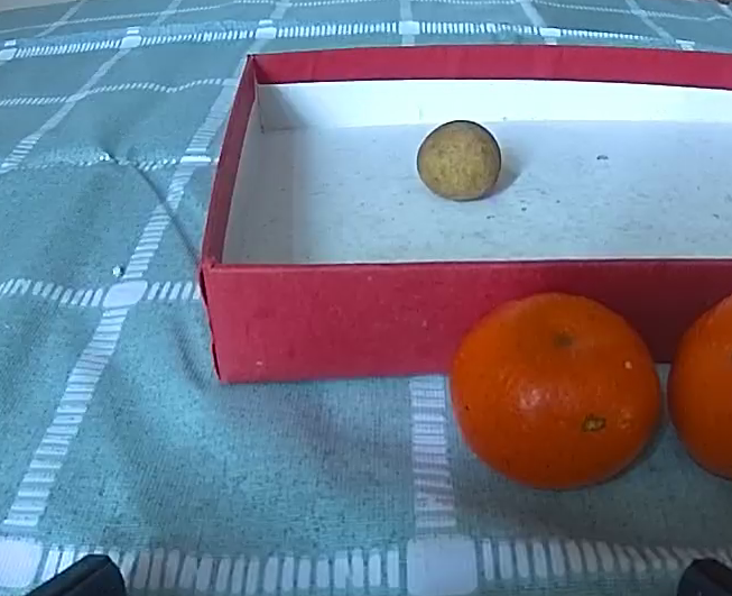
### What's the distance from my viewpoint to point column 75, row 274? Tell me briefly.
I'd say 25.7 cm.

### point column 83, row 79 further from lens than point column 638, row 441
Write 1 for yes and 0 for no.
1

### Find the distance between point column 120, row 24 and the camera. Tell me briefly.
56.9 cm, roughly.

### the depth at point column 172, row 156? Tell me briefly.
33.9 cm.

### distance from camera to point column 330, row 440? Tell me briefly.
Looks like 18.9 cm.

### Point column 70, row 287 is how far from the camera? Tell me briefly.
Depth: 25.0 cm.

